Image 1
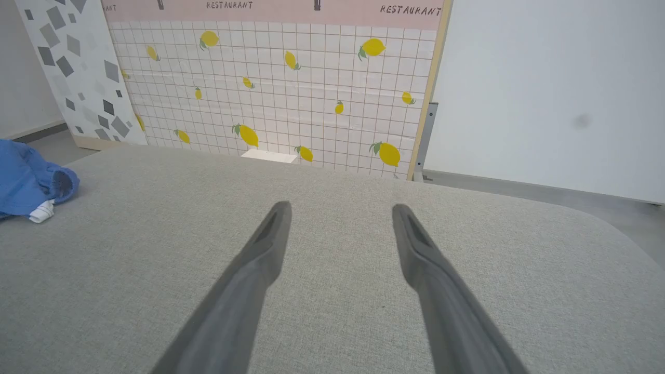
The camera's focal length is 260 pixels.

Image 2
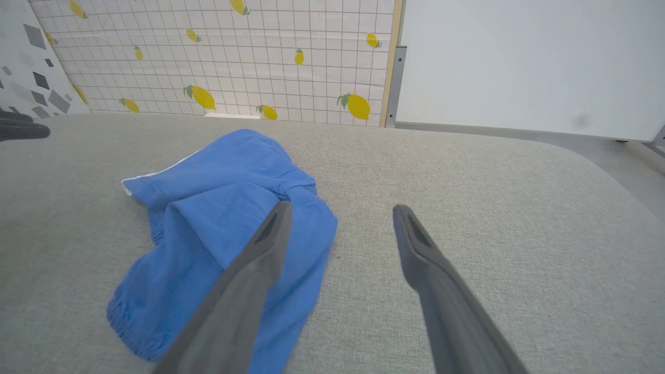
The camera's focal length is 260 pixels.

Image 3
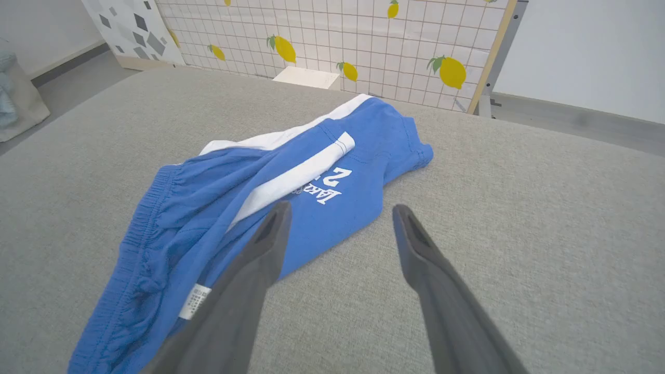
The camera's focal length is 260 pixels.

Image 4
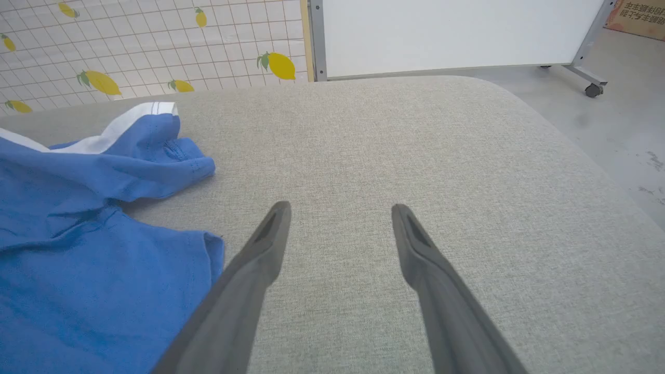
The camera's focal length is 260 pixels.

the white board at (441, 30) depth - 97.3 centimetres.
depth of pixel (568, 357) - 14.9 centimetres.
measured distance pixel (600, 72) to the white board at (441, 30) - 91.8 centimetres.
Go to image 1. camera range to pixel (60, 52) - 107.6 centimetres.
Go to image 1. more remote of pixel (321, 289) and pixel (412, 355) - Pixel (321, 289).
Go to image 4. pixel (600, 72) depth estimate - 118.7 centimetres.
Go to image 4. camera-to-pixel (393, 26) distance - 94.5 centimetres.
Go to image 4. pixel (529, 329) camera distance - 16.0 centimetres.
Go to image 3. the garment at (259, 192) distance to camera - 23.3 centimetres.
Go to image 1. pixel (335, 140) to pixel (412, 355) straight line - 84.6 centimetres.
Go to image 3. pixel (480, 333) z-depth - 5.8 centimetres.
